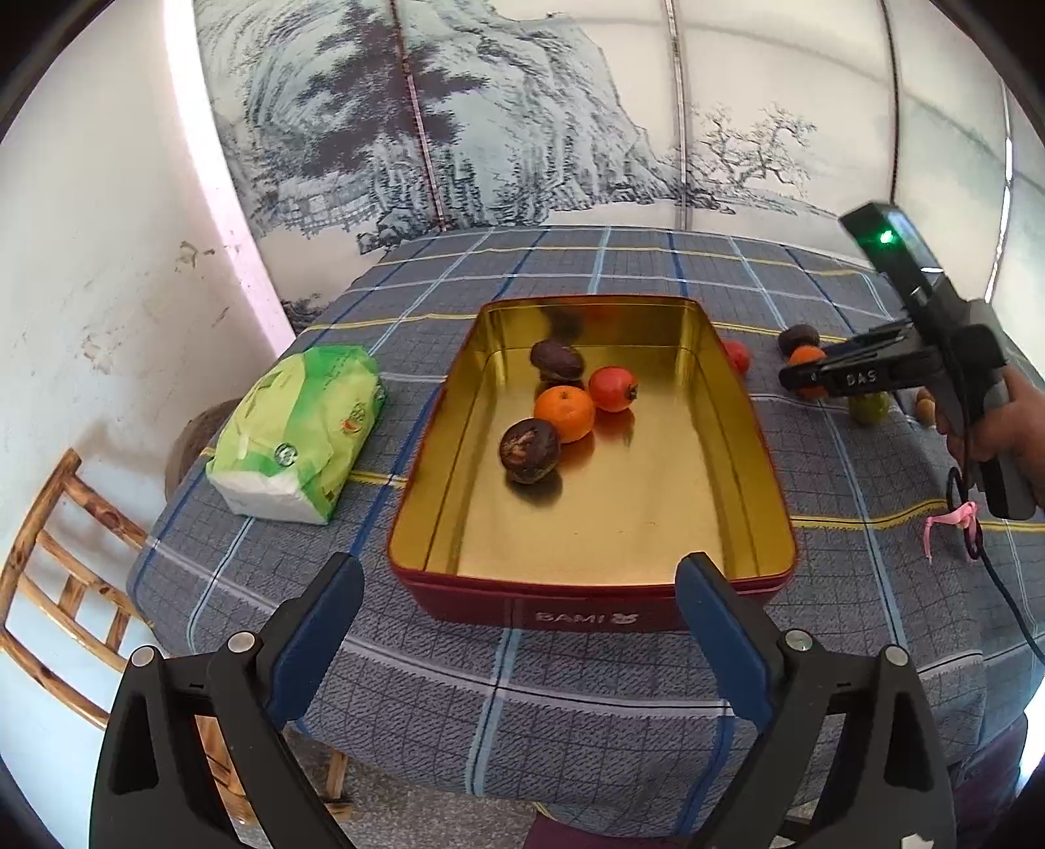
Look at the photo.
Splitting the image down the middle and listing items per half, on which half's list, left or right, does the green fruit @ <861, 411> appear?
right

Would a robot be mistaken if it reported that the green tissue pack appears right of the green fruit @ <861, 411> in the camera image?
yes

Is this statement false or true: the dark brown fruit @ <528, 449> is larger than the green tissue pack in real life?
false

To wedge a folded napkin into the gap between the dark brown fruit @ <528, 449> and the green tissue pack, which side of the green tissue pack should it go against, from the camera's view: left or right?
right

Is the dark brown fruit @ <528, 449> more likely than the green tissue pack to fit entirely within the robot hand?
yes

